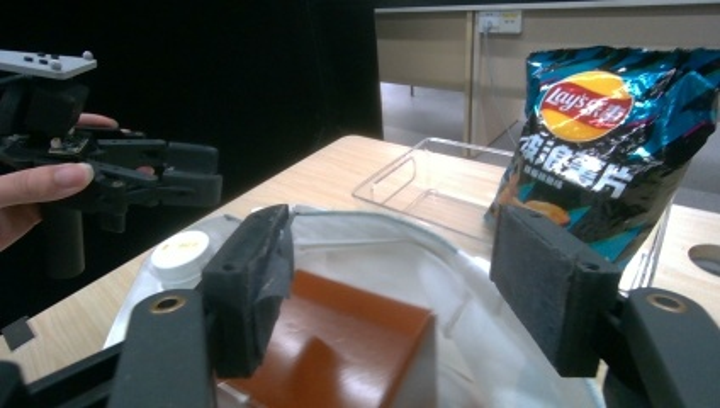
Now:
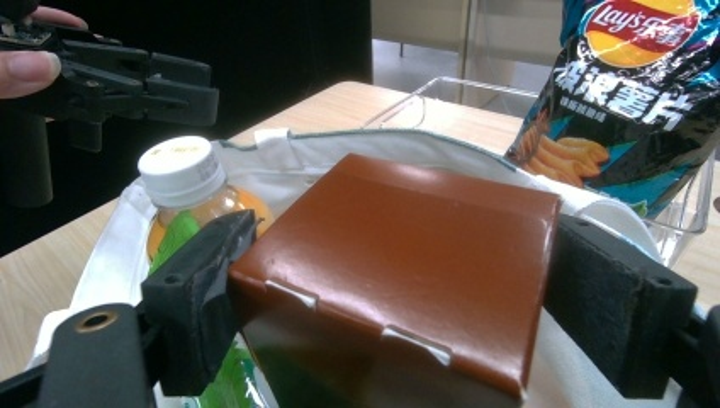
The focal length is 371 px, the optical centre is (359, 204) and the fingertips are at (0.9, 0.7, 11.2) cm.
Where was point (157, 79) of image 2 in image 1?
[170, 172]
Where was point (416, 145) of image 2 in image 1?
[383, 224]
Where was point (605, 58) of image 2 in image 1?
[558, 133]
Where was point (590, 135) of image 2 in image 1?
[551, 199]
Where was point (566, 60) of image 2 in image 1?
[528, 132]
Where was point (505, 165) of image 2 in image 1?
[449, 247]
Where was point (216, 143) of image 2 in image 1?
[221, 217]
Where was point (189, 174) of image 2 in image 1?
[189, 267]
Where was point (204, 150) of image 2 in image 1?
[202, 245]
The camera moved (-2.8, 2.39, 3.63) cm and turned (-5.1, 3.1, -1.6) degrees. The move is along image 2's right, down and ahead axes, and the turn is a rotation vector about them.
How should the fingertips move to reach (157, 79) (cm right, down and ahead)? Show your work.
Same point in image 1: (170, 172)
Lens distortion: small
Corrected for the turn = (170, 172) rotated by (5.1, -3.1, 1.6) degrees = (143, 131)
Shift in y = 131 - 79 = 52 px
Pixels from centre = 131 - 204 = -73 px
Depth = (focal length · move down - pixels from centre · move ahead) / shift = (371 · 2.39 - (-73) · 3.63) / 52 = (886.69 - (-264.99)) / 52 = 1151.68 / 52 = 22.1 cm
Right of the camera ≈ -12.2 cm
Down from the camera ≈ -7.6 cm
Offset = (right, down, depth) - fingertips = (-12.2, -7.6, 22.1) - (0.9, 0.7, 11.2) = (-13.1, -8.3, 10.9) cm
Would closing now pinch that exact spot? no
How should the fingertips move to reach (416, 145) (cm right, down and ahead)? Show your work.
Same point in image 1: (383, 224)
Lens distortion: small
Corrected for the turn = (383, 224) rotated by (5.1, -3.1, 1.6) degrees = (363, 191)
Shift in x = 363 - 416 = -53 px
Pixels from centre = 363 - 359 = 4 px
Depth = (focal length · move right - pixels from centre · move ahead) / shift = (371 · (-2.8) - 4 · 3.63) / (-53) = (-1038.8 - 14.52) / (-53) = -1053.32 / (-53) = 19.9 cm
Right of the camera = (x - centre x) · depth / focal length = (416 - 359) · 19.9 / 371 = 3.1 cm
Down from the camera = (y - centre y) · depth / focal length = (145 - 204) · 19.9 / 371 = -3.2 cm
Offset = (right, down, depth) - fingertips = (3.1, -3.2, 19.9) - (0.9, 0.7, 11.2) = (2.2, -3.9, 8.7) cm
Would closing now pinch that exact spot? no
